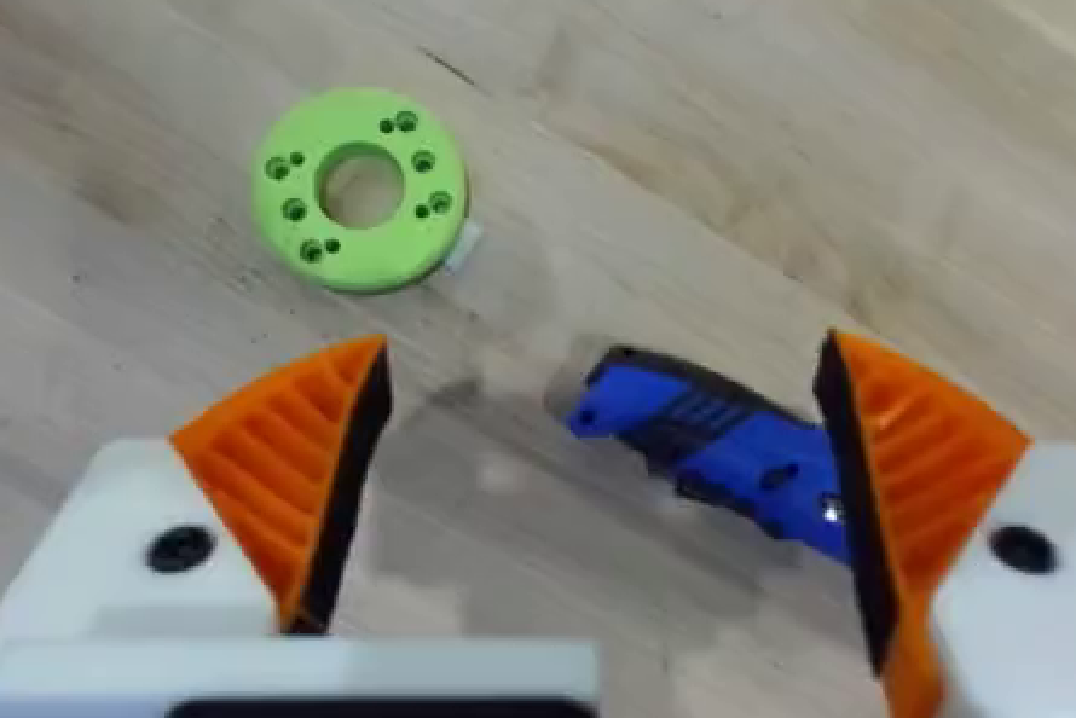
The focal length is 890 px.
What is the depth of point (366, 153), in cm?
38.8
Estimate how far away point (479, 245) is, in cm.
40.2
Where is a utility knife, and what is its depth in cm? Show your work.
Position in the image: (704, 443)
Opposite edges: (701, 500), (755, 392)
Apparent size = √((755 − 701)² + (500 − 392)²) = 121 px
Physical size ≈ 5.1 cm
Distance from the camera = focal length × physical size ÷ apparent size = 890 × 5.1 ÷ 121 = 37.5 cm
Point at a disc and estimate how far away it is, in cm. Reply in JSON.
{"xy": [361, 189], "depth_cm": 39.4}
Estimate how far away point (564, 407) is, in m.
0.40
